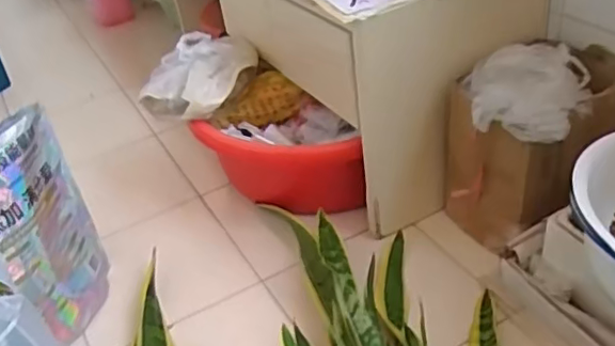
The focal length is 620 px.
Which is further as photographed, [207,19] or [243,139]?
[207,19]

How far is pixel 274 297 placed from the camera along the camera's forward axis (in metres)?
1.038

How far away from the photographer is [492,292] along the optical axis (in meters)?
1.003

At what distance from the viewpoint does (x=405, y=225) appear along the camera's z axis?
1.161 m

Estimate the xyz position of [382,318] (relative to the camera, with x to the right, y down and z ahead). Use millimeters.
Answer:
(113, 218, 933)

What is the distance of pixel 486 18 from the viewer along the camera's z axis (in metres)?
1.017

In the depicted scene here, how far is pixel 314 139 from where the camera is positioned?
3.726 feet

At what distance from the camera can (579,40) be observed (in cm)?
105.7

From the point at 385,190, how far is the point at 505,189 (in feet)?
0.689

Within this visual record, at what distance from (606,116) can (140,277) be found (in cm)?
81.2

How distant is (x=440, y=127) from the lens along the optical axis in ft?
3.550

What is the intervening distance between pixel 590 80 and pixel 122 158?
0.982 meters

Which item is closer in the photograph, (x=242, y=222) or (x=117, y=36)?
(x=242, y=222)

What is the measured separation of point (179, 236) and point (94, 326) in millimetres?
230

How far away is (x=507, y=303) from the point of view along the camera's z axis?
987mm

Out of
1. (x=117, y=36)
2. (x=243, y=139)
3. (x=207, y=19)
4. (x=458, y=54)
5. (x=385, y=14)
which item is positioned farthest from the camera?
(x=117, y=36)

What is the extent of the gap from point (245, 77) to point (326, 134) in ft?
0.683

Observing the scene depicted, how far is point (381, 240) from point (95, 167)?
2.209 feet

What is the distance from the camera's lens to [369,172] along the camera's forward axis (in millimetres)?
1077

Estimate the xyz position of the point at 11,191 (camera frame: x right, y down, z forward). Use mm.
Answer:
(-431, 27, 909)

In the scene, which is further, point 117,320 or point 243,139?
point 243,139

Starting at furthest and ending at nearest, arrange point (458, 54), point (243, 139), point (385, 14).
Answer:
point (243, 139) > point (458, 54) > point (385, 14)

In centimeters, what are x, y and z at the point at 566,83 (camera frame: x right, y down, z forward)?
(38.0, -13.1, 91.7)
